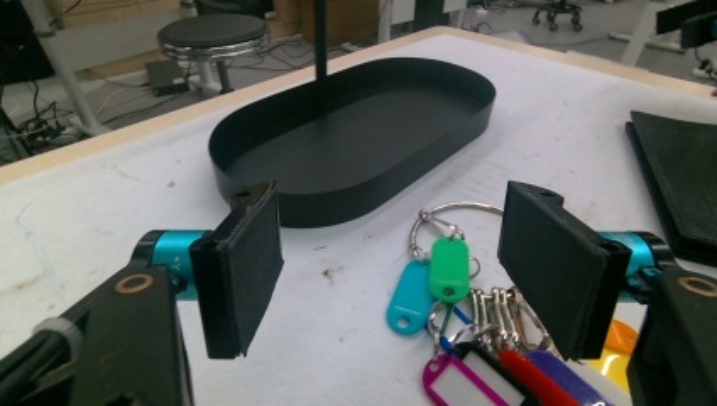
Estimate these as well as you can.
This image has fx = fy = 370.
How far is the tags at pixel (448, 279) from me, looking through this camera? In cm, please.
20.1 cm
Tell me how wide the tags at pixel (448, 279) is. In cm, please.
2.2 cm
